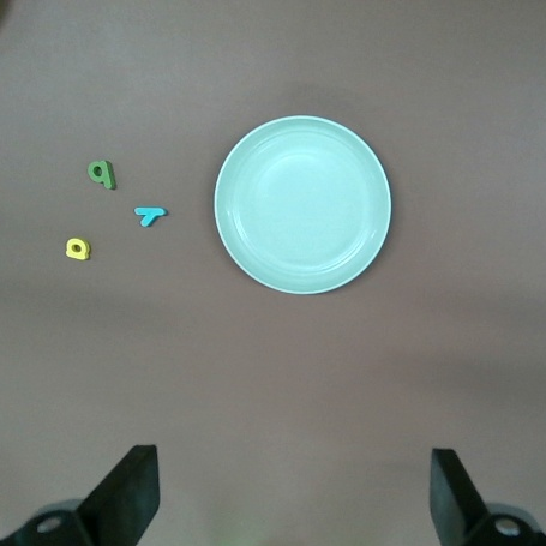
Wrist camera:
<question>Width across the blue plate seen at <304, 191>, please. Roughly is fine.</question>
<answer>The blue plate seen at <304, 191> measures 8 inches across.</answer>
